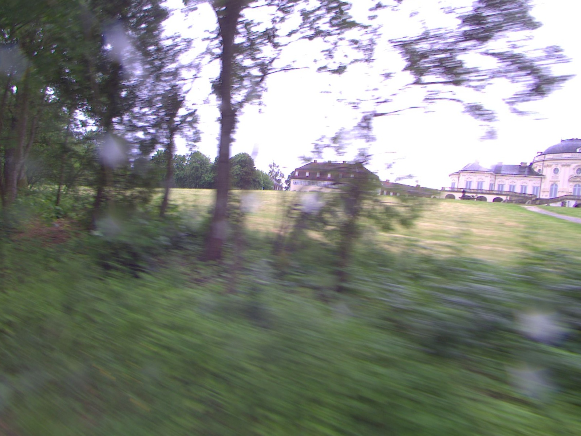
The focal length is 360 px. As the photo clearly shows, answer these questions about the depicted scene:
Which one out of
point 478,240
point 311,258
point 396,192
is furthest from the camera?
point 478,240

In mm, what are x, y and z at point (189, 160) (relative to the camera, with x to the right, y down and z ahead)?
(-2424, -1317, 8482)

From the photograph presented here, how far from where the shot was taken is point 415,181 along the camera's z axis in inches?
246

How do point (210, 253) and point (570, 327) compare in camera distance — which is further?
point (210, 253)

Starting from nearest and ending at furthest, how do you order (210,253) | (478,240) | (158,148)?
(210,253) → (158,148) → (478,240)

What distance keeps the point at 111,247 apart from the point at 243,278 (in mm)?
1805

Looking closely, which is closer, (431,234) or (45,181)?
(431,234)

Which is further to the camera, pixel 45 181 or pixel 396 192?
pixel 45 181

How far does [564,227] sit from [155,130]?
19.3 m

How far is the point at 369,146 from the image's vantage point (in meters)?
4.40

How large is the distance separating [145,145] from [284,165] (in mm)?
3457

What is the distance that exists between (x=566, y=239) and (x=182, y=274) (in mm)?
14701

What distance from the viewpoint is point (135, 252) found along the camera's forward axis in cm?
437

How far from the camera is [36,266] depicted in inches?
208

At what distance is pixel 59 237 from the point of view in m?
7.53

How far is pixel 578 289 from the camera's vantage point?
374 centimetres

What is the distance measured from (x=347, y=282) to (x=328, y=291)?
31 centimetres

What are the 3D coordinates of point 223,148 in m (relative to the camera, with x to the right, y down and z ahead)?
(-1.07, -1.06, 5.66)

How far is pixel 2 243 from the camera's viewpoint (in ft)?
20.0

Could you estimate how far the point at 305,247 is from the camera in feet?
22.5

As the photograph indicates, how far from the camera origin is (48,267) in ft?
17.1

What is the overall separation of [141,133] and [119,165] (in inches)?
33.8

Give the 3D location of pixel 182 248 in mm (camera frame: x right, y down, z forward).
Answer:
(-2031, 550, 6673)
